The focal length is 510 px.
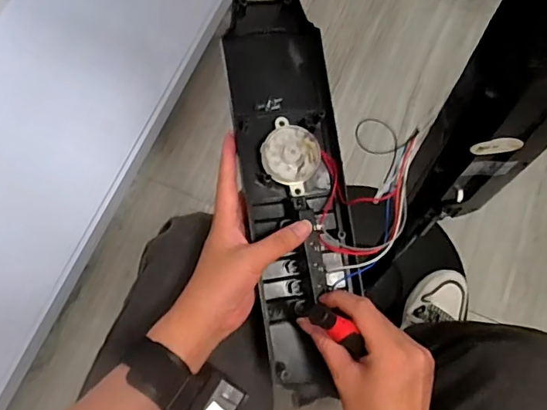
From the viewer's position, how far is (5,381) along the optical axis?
808mm

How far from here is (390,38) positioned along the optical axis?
1.191 metres

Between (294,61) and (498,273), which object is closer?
(294,61)

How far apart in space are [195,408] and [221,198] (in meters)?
0.164

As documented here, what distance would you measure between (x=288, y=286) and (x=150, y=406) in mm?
149

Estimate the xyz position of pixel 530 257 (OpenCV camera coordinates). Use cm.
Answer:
(50.2, 10.3, 100.0)

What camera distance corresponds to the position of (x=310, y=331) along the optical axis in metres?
0.414

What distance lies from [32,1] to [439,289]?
99.7 cm

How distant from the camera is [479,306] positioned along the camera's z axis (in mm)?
970

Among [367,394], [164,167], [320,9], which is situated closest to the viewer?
[367,394]

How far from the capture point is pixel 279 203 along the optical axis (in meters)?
0.465

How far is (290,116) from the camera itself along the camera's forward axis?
472mm

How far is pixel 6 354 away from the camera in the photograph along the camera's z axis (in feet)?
2.692

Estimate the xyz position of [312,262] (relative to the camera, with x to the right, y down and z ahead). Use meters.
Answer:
(0.033, 0.049, 0.431)

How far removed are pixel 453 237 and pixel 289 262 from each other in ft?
2.212

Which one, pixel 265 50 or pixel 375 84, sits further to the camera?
pixel 375 84

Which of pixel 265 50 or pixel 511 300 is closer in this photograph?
pixel 265 50

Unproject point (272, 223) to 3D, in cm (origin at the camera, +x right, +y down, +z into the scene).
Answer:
(-0.1, 1.7, 45.9)

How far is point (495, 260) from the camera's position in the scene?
100.5 centimetres

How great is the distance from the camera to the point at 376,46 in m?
1.187

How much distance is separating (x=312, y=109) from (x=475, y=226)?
68.2cm

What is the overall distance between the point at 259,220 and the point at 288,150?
0.068 metres

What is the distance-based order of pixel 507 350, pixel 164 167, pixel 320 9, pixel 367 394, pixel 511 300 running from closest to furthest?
pixel 367 394
pixel 507 350
pixel 511 300
pixel 164 167
pixel 320 9
